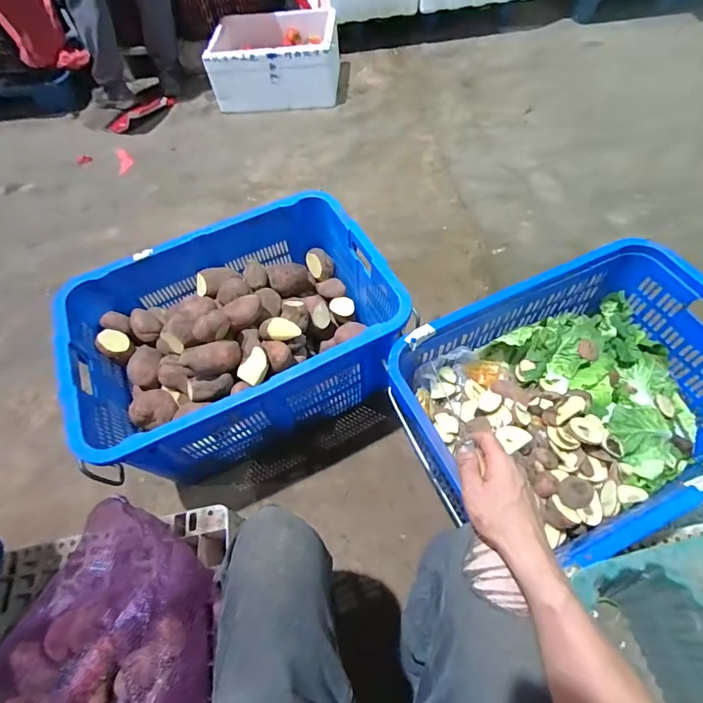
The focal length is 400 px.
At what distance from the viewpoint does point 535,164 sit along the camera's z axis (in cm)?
150.2

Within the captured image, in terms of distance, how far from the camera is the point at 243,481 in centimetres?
97.2

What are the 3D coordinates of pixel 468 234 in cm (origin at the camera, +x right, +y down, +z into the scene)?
(40.2, -40.3, 137.6)

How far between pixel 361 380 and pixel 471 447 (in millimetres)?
463

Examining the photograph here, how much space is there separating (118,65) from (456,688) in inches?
99.82

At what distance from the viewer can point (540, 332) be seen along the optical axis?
88.7 centimetres

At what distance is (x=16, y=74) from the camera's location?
1.828 meters

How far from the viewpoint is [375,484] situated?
93.4 cm

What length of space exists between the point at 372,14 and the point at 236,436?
2.156 meters

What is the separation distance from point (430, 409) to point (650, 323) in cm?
54.8

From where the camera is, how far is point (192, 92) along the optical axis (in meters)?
2.048

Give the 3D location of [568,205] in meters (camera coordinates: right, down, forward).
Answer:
(0.782, -0.525, 1.442)

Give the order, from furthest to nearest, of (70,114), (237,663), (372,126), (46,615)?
1. (70,114)
2. (372,126)
3. (46,615)
4. (237,663)

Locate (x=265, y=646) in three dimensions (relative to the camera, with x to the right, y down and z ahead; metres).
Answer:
(-0.089, 0.303, 0.410)

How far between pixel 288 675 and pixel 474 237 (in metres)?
1.287

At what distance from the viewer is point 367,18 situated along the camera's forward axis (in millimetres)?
1966

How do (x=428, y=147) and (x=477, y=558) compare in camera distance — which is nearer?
(x=477, y=558)

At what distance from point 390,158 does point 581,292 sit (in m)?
0.991

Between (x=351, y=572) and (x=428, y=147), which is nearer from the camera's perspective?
(x=351, y=572)

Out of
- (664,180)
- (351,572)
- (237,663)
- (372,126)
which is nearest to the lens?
(237,663)

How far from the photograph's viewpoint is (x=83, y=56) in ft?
6.510

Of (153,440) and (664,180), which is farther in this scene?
(664,180)

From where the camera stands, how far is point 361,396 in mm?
1012
